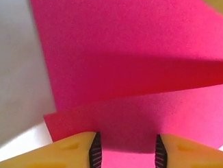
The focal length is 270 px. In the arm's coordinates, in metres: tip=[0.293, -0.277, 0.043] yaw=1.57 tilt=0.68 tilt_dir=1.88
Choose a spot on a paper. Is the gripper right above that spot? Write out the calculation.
Paper: pixel (118, 4)
Going straight down, the gripper lands at: (101, 124)
Offset right in the picture ≈ 0.008 m
Offset up in the picture ≈ 0.047 m
Picture right, in the arm's axes = (cos(yaw), sin(yaw)) = (cos(1.57), sin(1.57)) = (0.001, 1.000)
Picture up, in the arm's axes = (-sin(yaw), cos(yaw)) = (-1.000, 0.001)
Move = offset right × picture right + offset up × picture up = 0.008 × (0.001, 1.000) + 0.047 × (-1.000, 0.001) = (-0.047, 0.008) m
Target = tip + move = (0.293, -0.277) + (-0.047, 0.008) = (0.246, -0.269) m
Distance to move = √((-0.047)² + 0.008²) = 0.048 m
Lined up (within 0.02 m)? 0.048 ≥ 0.02, so no
